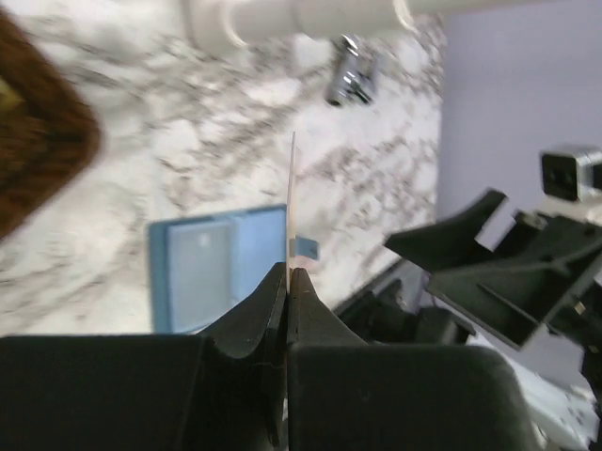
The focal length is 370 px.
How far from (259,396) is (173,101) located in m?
0.274

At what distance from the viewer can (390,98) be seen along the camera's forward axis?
1.769 ft

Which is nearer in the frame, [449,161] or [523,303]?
[523,303]

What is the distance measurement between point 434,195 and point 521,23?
0.321 m

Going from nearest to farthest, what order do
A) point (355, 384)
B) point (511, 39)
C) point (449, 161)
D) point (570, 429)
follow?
1. point (355, 384)
2. point (570, 429)
3. point (511, 39)
4. point (449, 161)

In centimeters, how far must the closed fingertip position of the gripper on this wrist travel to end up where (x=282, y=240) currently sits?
24.5

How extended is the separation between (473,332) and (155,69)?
1.661 feet

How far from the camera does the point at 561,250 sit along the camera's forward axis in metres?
0.247

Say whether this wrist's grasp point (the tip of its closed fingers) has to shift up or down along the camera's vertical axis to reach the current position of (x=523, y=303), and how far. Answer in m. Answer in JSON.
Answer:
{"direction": "down", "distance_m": 0.033}

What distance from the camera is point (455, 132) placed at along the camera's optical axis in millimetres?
708

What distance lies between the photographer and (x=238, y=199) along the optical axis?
0.350 metres

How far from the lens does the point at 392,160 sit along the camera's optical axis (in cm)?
58.0

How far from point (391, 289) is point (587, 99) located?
435mm

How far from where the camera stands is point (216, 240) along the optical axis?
0.329 metres

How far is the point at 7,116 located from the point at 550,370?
35.33 inches

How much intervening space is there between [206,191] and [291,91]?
0.142m

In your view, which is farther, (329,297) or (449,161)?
(449,161)

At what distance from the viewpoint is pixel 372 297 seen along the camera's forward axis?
0.592 meters

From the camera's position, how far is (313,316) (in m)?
0.091

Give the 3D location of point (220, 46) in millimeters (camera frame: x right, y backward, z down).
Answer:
(-61, -269, -135)

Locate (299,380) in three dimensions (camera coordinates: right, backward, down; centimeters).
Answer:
(0.0, -3.1, 1.3)

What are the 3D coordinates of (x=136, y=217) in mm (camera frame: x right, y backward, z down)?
(-125, -276, -9)

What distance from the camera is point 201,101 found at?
300 mm

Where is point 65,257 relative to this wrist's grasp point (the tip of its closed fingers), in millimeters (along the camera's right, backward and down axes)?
(-152, -93, 0)

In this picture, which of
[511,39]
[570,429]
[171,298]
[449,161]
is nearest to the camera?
[171,298]

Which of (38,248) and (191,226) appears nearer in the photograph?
(38,248)

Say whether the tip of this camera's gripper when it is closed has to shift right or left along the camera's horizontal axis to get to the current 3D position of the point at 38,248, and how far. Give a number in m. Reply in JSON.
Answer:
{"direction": "left", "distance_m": 0.161}
